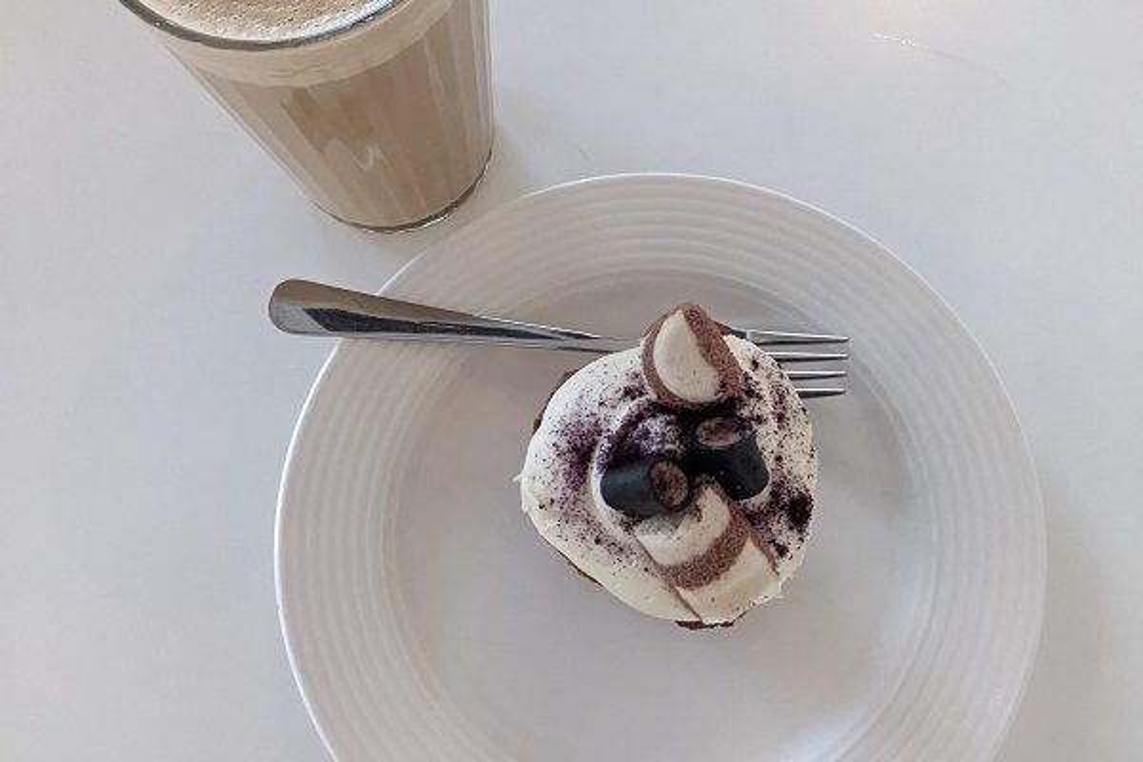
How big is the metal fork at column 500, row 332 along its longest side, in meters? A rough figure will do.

0.18 m.

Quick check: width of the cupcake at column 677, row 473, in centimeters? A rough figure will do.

9 cm.

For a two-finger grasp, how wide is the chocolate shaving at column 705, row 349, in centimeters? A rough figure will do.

3 cm.

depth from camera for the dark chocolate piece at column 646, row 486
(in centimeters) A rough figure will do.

49 cm.

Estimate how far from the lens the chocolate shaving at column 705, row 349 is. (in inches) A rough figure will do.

20 in.

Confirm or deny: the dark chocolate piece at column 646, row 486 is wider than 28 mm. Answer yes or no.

No.

